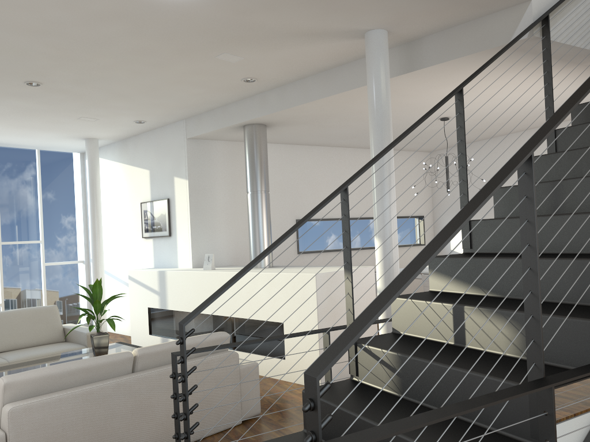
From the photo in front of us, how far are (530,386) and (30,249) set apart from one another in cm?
654

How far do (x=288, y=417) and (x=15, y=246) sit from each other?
481 centimetres

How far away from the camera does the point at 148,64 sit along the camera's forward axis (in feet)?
12.0

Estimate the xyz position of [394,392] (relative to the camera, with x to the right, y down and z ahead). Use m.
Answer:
(0.38, 0.61, 1.96)

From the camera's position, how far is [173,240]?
219 inches

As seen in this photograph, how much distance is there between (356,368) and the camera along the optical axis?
216 centimetres

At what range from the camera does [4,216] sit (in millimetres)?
6301

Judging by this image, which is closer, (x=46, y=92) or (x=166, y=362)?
(x=166, y=362)

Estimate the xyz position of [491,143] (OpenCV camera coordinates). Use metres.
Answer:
(2.39, -1.11, 6.19)

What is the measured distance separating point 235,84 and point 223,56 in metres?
0.67

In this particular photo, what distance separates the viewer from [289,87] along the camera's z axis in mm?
4264

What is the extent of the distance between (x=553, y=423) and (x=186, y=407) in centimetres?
115

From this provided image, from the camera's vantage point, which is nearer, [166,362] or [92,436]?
[92,436]

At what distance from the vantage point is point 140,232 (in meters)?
6.02

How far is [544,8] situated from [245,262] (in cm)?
370

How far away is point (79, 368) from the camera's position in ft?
8.12

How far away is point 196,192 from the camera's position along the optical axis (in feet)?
17.6

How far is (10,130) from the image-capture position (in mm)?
5450

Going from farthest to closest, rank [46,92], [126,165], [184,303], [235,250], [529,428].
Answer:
[126,165] → [235,250] → [184,303] → [46,92] → [529,428]

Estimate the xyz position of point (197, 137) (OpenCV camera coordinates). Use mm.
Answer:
(-1010, -1005, 5280)

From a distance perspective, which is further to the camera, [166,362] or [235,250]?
[235,250]

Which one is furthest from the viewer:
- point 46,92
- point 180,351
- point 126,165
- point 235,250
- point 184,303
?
point 126,165

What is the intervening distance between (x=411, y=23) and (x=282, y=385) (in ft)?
8.79
